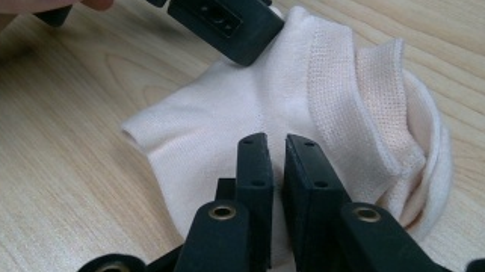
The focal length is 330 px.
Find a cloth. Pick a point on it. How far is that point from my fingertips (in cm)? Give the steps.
Where the fingertips would meet: at (274, 170), depth: about 11.2 cm
Cloth: at (328, 91), depth: about 10.2 cm
Forward = object depth - fingertip depth = 10.2 - 11.2 = -1.0 cm
Right of the fingertips: about 1.6 cm
Down from the fingertips: about -2.5 cm
Total distance = sqrt(forward^2 + right^2 + down^2) = sqrt((-1.0)^2 + 1.6^2 + (-2.5)^2) = 3.1 cm
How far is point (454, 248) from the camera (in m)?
0.11
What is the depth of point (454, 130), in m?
0.13
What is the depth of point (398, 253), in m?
0.06
